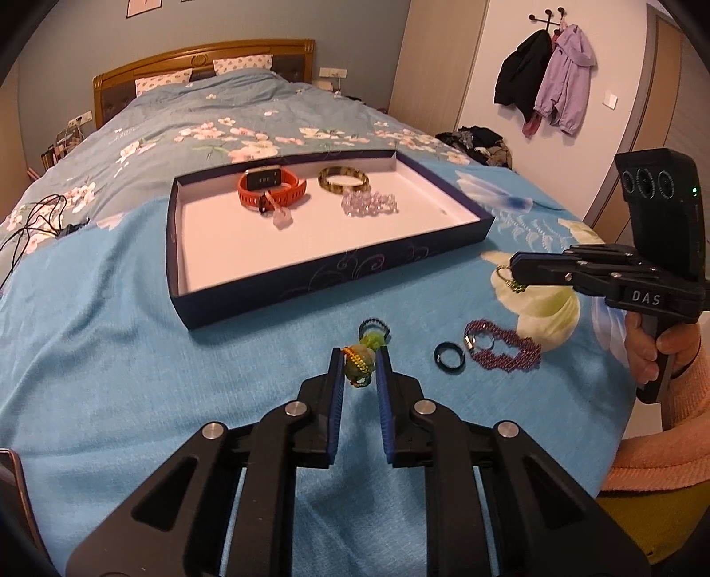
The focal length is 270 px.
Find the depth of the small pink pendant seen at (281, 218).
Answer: around 23.5 cm
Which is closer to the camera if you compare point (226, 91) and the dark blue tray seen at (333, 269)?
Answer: the dark blue tray seen at (333, 269)
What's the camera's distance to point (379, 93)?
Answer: around 217.1 cm
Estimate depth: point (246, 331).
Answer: around 15.9 cm
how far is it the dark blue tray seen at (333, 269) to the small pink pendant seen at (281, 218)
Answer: around 8.9 cm
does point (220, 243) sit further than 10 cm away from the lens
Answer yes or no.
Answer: yes
